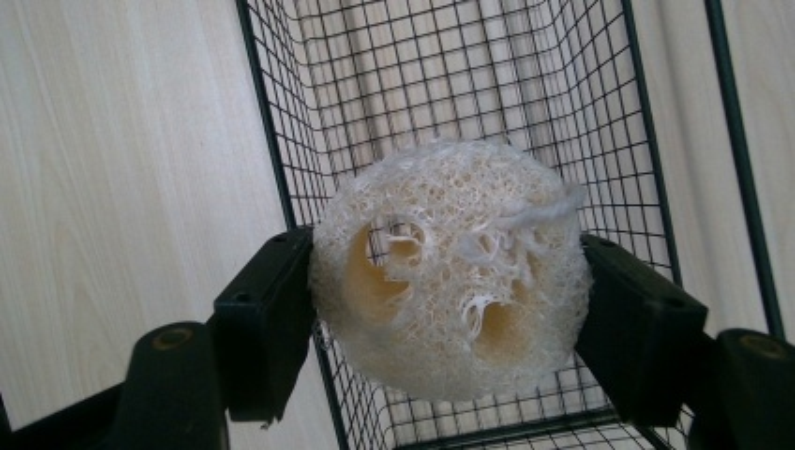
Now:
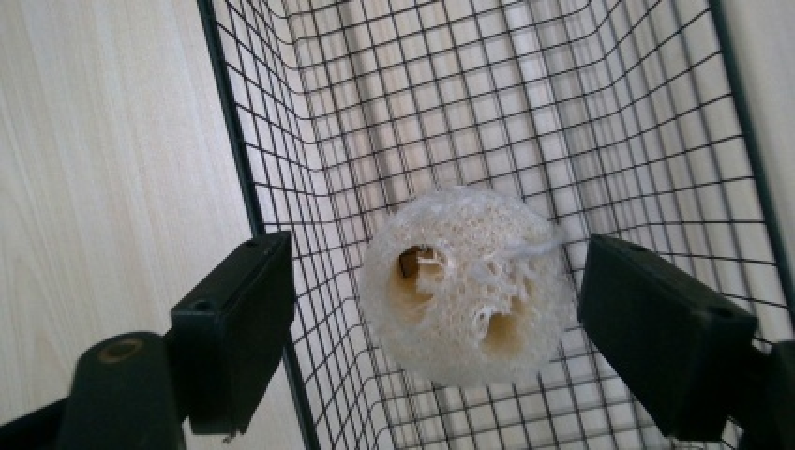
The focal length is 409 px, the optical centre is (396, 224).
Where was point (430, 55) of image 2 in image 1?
[421, 58]
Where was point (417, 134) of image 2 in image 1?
[408, 125]
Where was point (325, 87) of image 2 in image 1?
[331, 81]
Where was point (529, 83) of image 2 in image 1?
[503, 86]
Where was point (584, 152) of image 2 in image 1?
[544, 146]
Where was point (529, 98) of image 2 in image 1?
[502, 99]
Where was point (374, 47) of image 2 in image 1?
[373, 49]
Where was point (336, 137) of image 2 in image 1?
[339, 126]
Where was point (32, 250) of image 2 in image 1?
[71, 214]
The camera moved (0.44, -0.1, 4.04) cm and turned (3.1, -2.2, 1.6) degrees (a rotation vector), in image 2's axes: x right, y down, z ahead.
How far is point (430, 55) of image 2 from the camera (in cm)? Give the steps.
In image 1: (421, 58)
Lens distortion: small
Corrected for the turn = (421, 58) rotated by (-3.1, 2.2, -1.6) degrees = (432, 82)
Disparity in y = 82 − 55 = 27 px
Pixels from centre = 82 − 224 = -142 px
Depth = (focal length × move down − pixels from centre × move ahead) ÷ disparity = (409 × (-0.1) − (-142) × 4.04) ÷ 27 = (-40.9 − (-573.68)) ÷ 27 = 532.78 ÷ 27 = 19.7 cm
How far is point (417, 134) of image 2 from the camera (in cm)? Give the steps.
In image 1: (408, 125)
Lens distortion: small
Corrected for the turn = (408, 125) rotated by (-3.1, 2.2, -1.6) degrees = (421, 147)
Disparity in y = 147 − 134 = 13 px
Pixels from centre = 147 − 224 = -77 px
Depth = (focal length × move down − pixels from centre × move ahead) ÷ disparity = (409 × (-0.1) − (-77) × 4.04) ÷ 13 = (-40.9 − (-311.08)) ÷ 13 = 270.18 ÷ 13 = 20.8 cm
